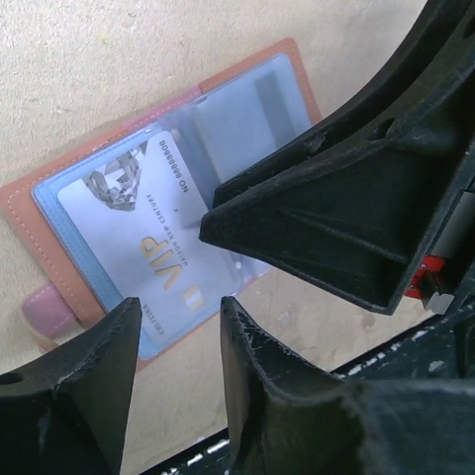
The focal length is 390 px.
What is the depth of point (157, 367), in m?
0.20
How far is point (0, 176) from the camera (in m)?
0.15
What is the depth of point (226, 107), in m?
0.18
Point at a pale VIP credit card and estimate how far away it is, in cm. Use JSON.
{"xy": [138, 210], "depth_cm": 16.6}
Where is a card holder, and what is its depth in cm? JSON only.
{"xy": [221, 133], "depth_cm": 18.4}
